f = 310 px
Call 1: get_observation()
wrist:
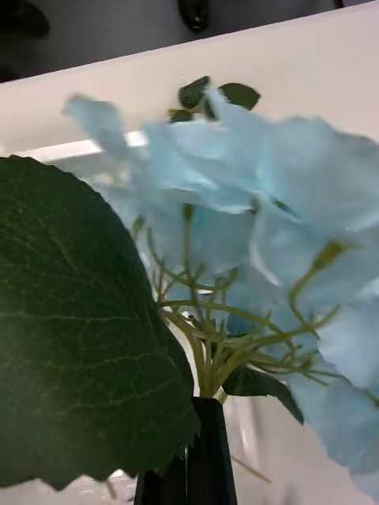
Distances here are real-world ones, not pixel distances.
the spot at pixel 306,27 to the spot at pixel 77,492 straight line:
62.4 centimeters
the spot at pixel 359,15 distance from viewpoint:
39.3 centimeters
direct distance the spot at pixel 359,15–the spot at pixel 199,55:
21.0 centimeters
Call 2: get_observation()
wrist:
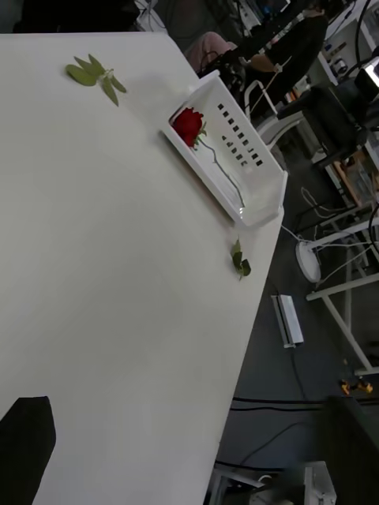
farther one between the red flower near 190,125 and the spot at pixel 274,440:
the spot at pixel 274,440
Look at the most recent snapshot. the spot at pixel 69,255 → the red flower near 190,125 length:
45.9 centimeters
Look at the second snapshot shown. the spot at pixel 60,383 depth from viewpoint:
36.5 centimeters
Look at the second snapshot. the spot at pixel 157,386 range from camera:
46.3 centimeters
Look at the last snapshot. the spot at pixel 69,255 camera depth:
43.7 centimeters
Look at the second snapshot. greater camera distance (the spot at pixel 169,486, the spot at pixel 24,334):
the spot at pixel 169,486
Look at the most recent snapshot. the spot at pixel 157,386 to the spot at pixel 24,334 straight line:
20.8 centimeters
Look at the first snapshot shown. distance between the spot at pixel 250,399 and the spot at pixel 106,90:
42.3 centimeters
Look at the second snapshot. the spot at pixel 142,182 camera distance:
61.8 centimeters
